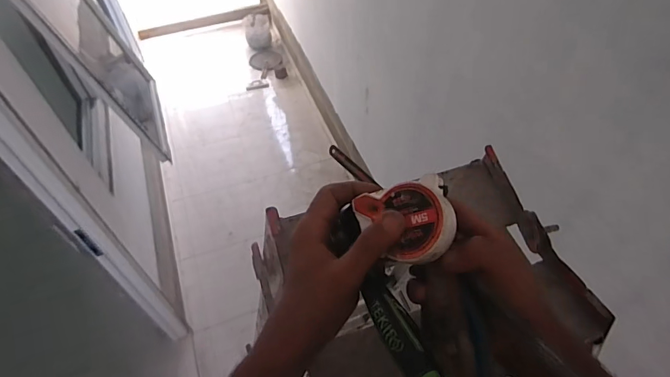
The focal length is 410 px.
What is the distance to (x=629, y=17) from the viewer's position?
72.7 cm

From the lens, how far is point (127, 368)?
2266 millimetres

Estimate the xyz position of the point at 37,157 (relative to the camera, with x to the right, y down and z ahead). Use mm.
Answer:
(-873, -91, 1347)

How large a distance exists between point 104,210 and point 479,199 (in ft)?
5.484

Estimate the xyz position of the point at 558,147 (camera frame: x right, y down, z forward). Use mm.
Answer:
(577, -107, 991)

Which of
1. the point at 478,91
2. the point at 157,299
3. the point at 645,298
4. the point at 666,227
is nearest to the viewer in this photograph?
the point at 666,227

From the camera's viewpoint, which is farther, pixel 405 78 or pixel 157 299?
pixel 157 299

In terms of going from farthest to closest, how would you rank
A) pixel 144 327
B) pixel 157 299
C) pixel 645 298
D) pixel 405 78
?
pixel 144 327 > pixel 157 299 > pixel 405 78 > pixel 645 298

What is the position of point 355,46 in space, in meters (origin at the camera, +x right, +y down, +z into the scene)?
(0.121, -0.763, 2.224)

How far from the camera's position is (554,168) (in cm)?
101.9

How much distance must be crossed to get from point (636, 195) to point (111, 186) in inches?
75.26

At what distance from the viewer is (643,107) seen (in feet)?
2.389

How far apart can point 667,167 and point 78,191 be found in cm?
170.3

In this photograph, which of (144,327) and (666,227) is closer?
(666,227)

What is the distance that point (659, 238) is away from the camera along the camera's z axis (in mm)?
763

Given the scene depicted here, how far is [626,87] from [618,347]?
0.631m

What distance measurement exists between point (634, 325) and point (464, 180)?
0.727m

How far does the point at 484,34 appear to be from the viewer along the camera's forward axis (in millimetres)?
1173

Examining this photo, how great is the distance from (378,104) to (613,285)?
152.4 centimetres

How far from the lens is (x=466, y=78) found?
1307mm

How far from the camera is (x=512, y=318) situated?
28.6cm

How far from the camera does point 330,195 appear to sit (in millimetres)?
344

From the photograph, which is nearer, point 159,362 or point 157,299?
point 157,299
